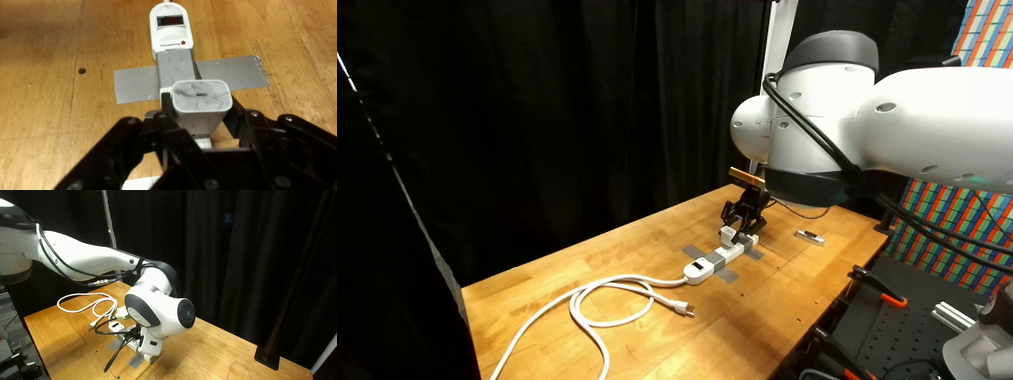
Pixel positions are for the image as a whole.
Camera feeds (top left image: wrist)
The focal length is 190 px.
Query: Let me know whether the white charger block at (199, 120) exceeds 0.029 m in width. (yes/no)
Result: yes
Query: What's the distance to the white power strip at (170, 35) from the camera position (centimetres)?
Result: It's roughly 23.2 cm from the lens.
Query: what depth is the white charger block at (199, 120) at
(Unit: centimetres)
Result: The depth is 14.6 cm.
